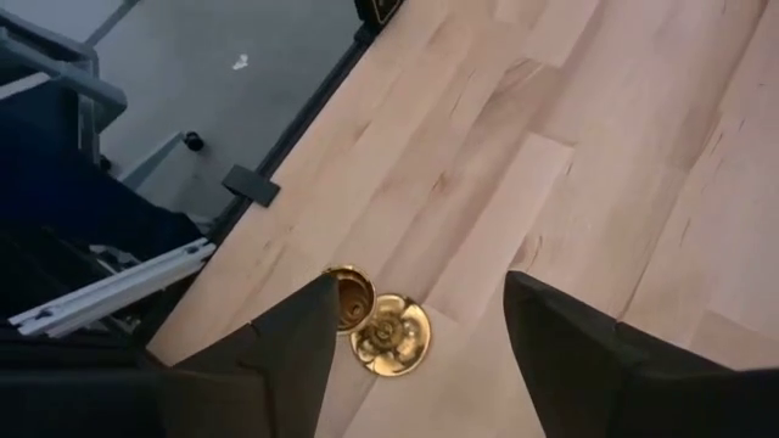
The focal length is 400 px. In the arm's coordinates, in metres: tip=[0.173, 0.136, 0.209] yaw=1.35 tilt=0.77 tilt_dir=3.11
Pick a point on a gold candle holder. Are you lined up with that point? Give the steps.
Gold candle holder: at (385, 321)
Going straight down, the gripper lands at: (449, 354)
Error right in the image ≈ -0.051 m
Error up in the image ≈ 0.025 m
Image right, in the arm's axes = (cos(yaw), sin(yaw)) = (cos(1.35), sin(1.35)) = (0.219, 0.976)
Image up, in the arm's axes = (-sin(yaw), cos(yaw)) = (-0.976, 0.219)
Move = error right * image right + error up * image up = -0.051 * (0.219, 0.976) + 0.025 * (-0.976, 0.219) = (-0.036, -0.044) m
Target = tip + move = (0.173, 0.136) + (-0.036, -0.044) = (0.137, 0.092) m
Length of the move = sqrt((-0.036)^2 + (-0.044)^2) = 0.057 m
Lined up (within 0.02 m)? 0.057 >= 0.02, so no
